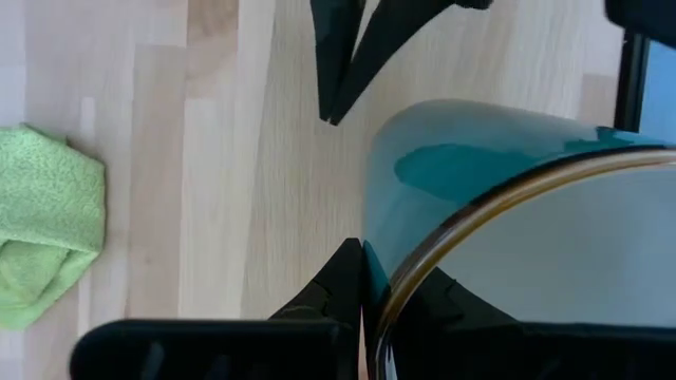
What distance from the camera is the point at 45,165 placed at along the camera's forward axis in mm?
289

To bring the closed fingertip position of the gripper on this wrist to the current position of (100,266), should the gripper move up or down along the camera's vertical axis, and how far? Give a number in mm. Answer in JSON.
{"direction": "down", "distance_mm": 52}

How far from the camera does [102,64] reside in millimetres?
318

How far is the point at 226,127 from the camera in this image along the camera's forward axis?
0.335 meters

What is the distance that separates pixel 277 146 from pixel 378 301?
0.145m

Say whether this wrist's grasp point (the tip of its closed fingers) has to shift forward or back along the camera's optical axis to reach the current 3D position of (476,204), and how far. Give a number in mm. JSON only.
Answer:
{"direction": "back", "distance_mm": 43}

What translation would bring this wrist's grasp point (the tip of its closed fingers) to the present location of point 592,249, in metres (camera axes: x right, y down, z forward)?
(0.071, -0.001, 0.000)

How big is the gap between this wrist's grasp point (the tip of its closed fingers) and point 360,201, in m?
0.105

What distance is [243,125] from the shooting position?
1.107ft

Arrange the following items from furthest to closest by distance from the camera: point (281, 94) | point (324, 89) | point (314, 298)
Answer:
point (281, 94) > point (324, 89) > point (314, 298)

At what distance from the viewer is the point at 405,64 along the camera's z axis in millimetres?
351

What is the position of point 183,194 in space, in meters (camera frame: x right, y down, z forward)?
(-0.155, 0.001, 0.335)

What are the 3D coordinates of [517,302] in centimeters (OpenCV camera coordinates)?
(6.1, 3.8, 11.7)

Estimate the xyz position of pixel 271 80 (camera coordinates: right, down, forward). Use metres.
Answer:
(-0.041, -0.067, 0.201)

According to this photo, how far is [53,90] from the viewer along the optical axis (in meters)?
0.314

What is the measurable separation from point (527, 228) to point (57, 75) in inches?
15.79

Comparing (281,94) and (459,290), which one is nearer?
(459,290)

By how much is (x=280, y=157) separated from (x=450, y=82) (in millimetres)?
235

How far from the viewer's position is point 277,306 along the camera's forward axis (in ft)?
0.695

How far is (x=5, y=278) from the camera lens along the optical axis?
293 mm

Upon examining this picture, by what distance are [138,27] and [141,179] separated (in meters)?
0.144

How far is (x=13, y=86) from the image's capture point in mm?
310

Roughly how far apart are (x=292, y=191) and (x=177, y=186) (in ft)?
0.593

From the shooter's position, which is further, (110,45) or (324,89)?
(110,45)

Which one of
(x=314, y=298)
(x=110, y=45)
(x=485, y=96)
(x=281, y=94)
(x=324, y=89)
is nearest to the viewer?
(x=314, y=298)

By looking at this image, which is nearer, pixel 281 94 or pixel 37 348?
pixel 281 94

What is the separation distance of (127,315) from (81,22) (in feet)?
0.923
